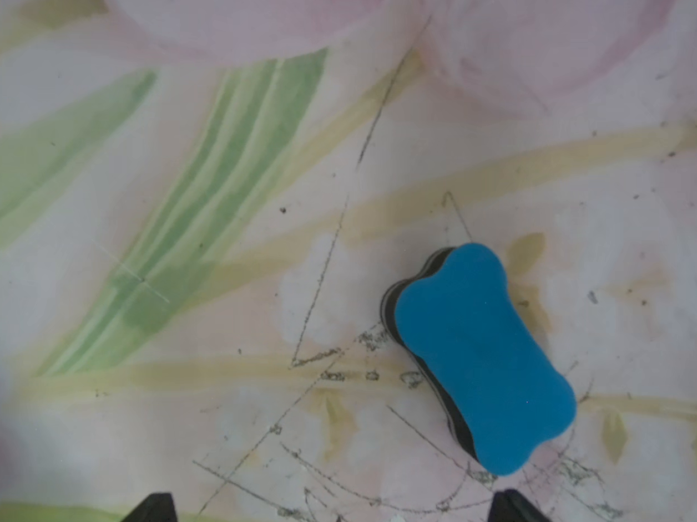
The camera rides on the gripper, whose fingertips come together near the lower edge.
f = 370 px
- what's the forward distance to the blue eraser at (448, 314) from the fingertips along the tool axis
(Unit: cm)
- I'd say 4.1 cm.
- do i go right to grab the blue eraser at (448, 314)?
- yes
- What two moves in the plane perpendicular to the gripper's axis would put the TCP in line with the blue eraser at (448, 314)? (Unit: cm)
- It's 3.6 cm to the right and 3.2 cm up in the gripper's frame.
